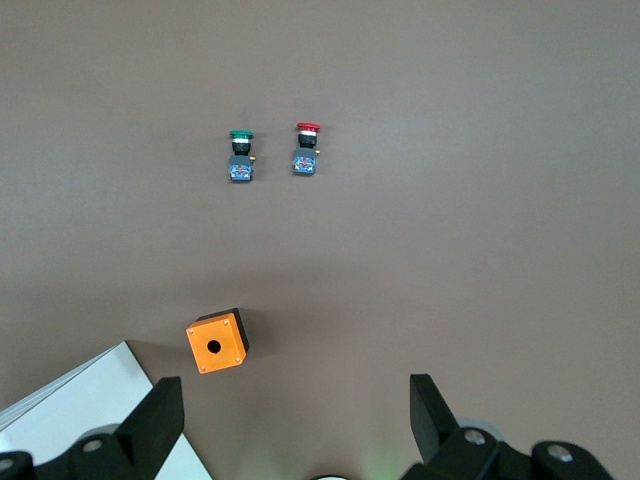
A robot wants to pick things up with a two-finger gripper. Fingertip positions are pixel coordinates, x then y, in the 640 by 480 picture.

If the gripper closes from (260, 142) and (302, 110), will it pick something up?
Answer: No

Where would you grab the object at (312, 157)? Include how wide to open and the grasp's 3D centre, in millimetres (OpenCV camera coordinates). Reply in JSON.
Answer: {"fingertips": [[290, 147], [324, 151]], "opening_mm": 56, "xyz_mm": [-23, -150, 631]}

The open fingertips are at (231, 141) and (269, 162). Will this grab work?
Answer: No

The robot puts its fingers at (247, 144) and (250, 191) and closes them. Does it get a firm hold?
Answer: No

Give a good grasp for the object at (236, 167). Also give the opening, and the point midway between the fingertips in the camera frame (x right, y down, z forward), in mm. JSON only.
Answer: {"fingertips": [[226, 167], [260, 168]], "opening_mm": 55, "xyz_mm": [-129, -120, 636]}

